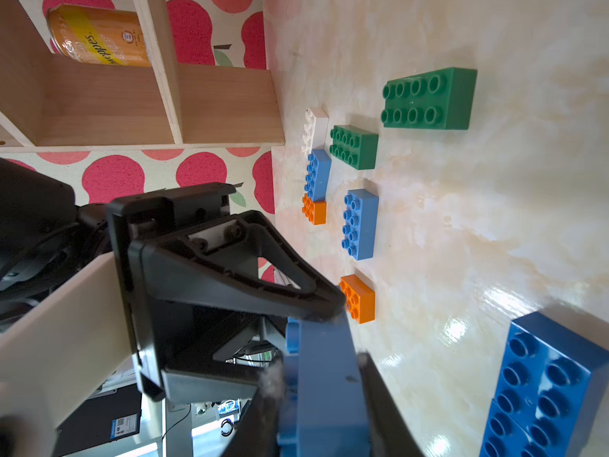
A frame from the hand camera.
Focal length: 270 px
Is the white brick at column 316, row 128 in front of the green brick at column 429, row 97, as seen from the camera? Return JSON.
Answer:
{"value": false}
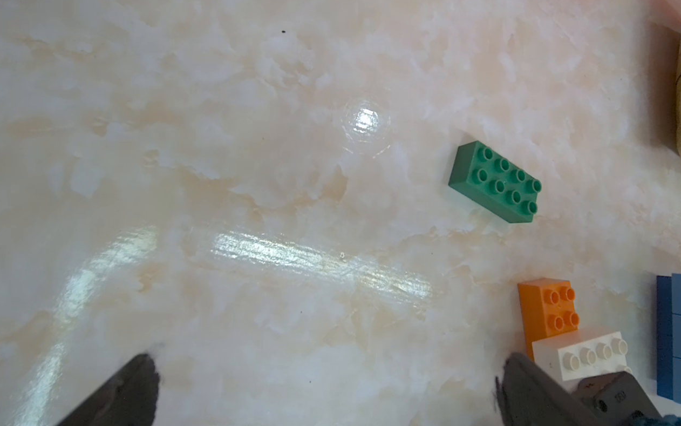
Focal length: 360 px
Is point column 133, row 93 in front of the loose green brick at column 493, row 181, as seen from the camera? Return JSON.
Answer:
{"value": true}
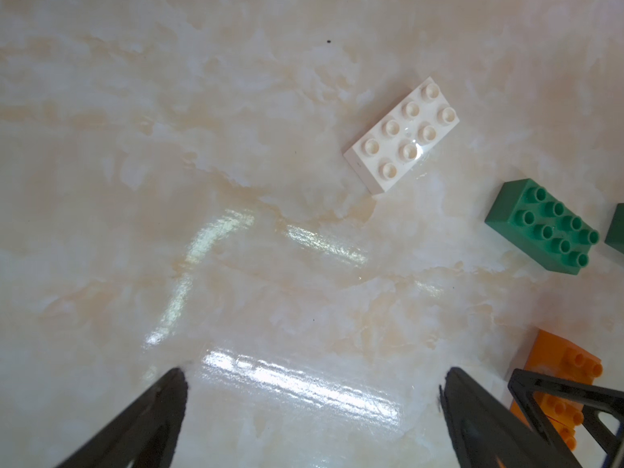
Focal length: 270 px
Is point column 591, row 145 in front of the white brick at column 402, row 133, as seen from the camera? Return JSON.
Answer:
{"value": false}
